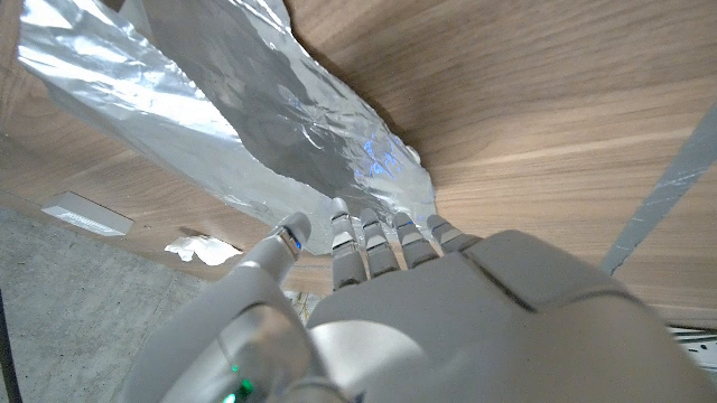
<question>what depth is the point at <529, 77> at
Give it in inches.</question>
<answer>5.2</answer>
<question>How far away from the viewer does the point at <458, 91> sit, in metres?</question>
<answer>0.147</answer>
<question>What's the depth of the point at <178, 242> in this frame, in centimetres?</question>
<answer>49.2</answer>
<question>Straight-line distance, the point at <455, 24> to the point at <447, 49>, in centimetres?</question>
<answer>1.1</answer>
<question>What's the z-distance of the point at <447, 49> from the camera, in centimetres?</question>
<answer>13.0</answer>
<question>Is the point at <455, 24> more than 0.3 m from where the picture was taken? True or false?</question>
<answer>False.</answer>
